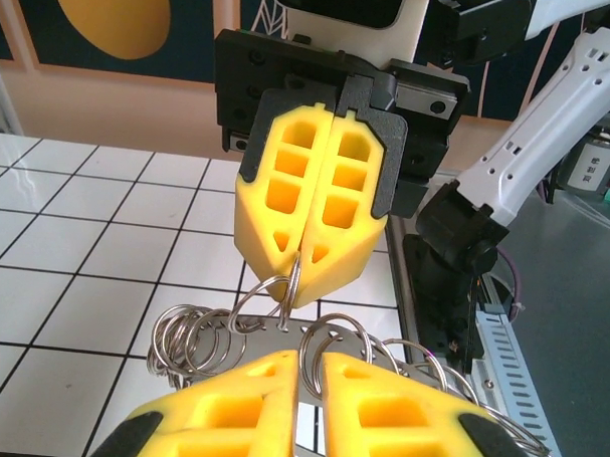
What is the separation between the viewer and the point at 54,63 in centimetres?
68.1

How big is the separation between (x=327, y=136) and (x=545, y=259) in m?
0.591

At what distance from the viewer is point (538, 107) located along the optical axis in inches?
15.21

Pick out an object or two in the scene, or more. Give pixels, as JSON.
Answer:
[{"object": "thin wire split rings", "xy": [186, 334]}]

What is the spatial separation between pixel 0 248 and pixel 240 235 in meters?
0.517

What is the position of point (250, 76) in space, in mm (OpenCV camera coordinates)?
(-21, -60, 155)

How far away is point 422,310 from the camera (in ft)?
1.588

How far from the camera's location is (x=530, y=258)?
0.595 metres

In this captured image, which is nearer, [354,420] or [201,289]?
[354,420]

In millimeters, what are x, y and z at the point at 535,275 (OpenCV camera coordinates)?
(332, 68, 570)

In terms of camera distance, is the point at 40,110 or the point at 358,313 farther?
the point at 40,110

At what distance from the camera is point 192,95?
0.703 meters

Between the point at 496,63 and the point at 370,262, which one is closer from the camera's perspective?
the point at 370,262

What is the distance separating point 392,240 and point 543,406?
0.266m

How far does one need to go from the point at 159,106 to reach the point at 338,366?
2.416 ft

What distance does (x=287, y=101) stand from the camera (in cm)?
13.9

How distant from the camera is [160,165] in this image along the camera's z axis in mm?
675

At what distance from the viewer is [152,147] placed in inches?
30.13
